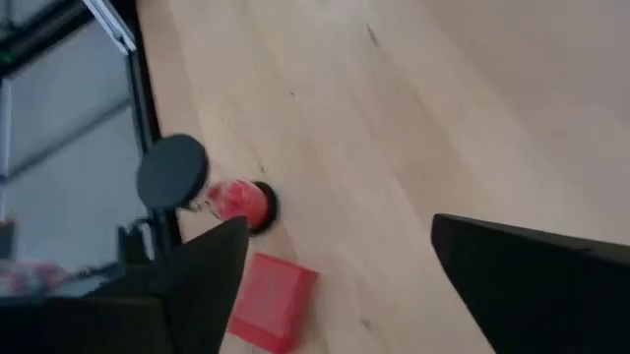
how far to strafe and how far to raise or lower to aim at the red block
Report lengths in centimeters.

3.7 cm left / 9.0 cm down.

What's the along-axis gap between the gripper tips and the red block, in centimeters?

About 7.4 cm.

